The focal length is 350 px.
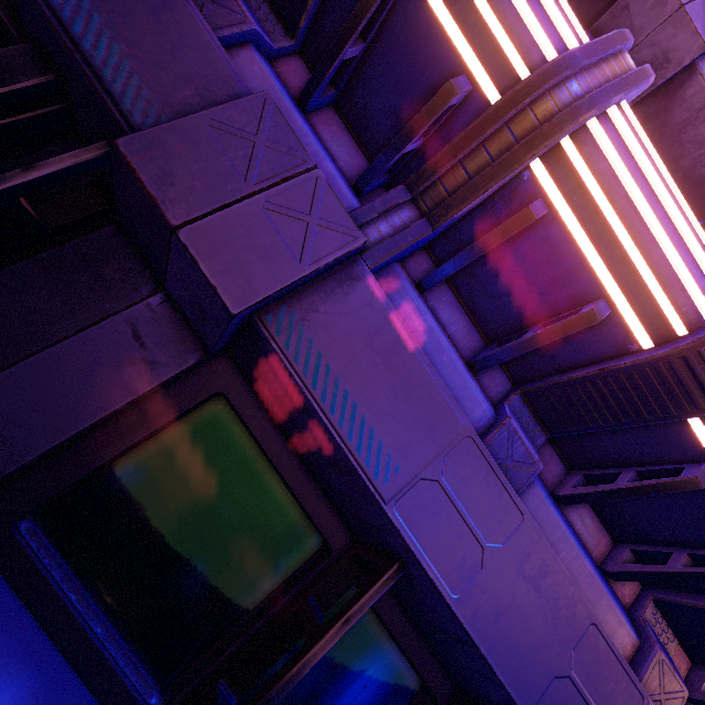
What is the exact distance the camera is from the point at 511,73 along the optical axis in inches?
71.6

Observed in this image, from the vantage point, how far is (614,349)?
2.08 meters

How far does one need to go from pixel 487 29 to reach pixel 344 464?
2322 mm

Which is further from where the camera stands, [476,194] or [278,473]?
[278,473]

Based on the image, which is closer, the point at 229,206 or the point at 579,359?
the point at 229,206

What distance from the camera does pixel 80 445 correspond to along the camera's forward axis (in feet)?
5.92

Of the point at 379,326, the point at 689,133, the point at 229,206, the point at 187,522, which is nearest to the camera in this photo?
the point at 229,206

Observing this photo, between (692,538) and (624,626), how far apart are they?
0.75m

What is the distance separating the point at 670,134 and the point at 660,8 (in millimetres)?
1077

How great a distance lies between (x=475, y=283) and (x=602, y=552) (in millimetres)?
2220

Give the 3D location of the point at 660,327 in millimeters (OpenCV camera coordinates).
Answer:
(1668, -134, 1910)

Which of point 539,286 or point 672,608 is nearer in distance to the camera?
point 539,286

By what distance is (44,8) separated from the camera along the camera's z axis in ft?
5.14

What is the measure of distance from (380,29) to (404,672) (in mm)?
4014

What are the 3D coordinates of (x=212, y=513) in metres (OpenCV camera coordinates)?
(-0.84, 0.96, 2.10)

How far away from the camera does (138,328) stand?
186 cm

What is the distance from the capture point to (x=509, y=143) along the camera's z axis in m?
1.82

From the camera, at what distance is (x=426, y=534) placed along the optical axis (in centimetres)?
175

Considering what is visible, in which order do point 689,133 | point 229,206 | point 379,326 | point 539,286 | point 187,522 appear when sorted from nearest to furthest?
point 229,206
point 379,326
point 187,522
point 539,286
point 689,133

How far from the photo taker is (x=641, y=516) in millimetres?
2453

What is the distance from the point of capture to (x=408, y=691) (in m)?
2.29

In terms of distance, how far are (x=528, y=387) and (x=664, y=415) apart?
2.38ft

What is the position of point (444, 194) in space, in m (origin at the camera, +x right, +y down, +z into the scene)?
(0.52, -0.90, 2.01)
